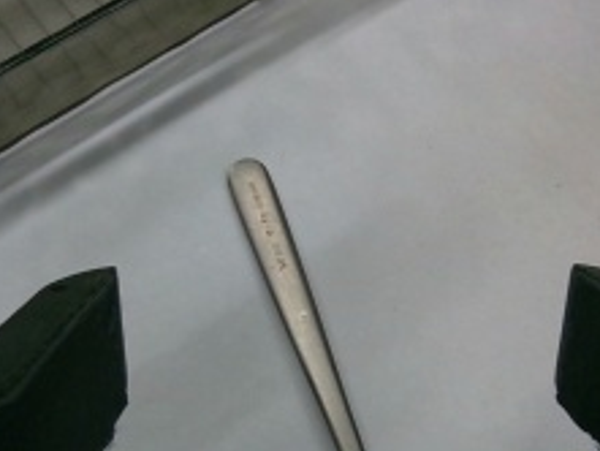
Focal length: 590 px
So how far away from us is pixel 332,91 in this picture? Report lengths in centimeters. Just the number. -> 20.0
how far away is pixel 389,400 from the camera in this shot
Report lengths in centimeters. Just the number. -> 16.3
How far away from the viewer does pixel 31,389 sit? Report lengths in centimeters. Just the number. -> 6.6
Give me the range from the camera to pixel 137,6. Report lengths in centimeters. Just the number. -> 17.3
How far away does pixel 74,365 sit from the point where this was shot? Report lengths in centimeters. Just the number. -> 7.8
